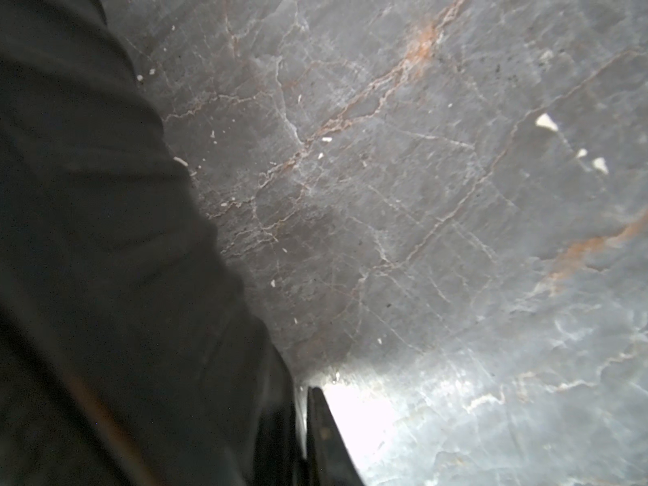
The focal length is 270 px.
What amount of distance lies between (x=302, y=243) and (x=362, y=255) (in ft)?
0.090

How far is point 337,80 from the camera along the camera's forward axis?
0.400 ft

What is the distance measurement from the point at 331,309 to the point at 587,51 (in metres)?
0.136

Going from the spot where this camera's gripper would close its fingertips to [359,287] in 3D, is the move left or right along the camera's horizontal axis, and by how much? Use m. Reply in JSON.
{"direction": "right", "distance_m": 0.025}

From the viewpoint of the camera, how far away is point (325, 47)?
12.2 centimetres

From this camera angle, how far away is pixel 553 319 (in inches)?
4.70

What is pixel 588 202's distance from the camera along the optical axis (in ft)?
0.382

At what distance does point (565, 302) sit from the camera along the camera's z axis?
0.119m

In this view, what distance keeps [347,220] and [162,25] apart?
0.129 metres

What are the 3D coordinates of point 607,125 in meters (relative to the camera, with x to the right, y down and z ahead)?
(0.106, -0.041, 0.115)

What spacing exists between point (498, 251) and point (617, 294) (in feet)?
0.143

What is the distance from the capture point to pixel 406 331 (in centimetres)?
12.4

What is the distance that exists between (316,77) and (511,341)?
13.4 centimetres

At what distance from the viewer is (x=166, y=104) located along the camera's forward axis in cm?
12.9

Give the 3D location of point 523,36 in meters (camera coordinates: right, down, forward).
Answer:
(0.077, -0.075, 0.115)

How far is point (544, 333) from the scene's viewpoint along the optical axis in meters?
0.120

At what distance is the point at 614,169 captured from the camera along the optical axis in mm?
115

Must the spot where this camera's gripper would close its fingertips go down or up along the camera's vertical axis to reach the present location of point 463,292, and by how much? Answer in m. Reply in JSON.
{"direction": "up", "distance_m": 0.031}

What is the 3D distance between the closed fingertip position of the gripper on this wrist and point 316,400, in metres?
0.014

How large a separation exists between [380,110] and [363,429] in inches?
5.27

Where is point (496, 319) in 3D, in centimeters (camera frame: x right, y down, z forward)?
(7.1, 3.0, 12.1)

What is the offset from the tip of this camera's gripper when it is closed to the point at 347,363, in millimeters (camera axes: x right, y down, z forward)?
(19, 1, 33)
